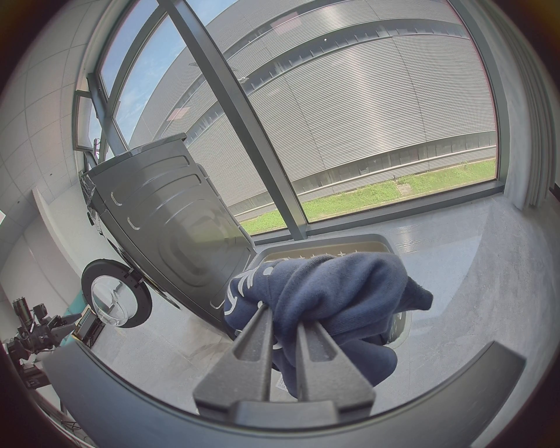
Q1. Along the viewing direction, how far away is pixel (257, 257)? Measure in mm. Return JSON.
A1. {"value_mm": 455}

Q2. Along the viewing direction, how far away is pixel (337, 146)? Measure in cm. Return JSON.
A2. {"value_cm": 71.0}

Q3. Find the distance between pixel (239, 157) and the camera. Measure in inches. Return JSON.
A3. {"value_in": 34.9}

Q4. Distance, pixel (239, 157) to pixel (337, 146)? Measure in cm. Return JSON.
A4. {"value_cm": 57.9}

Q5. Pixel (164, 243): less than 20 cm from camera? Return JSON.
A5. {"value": false}

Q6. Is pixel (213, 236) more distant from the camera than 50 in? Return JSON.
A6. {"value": false}

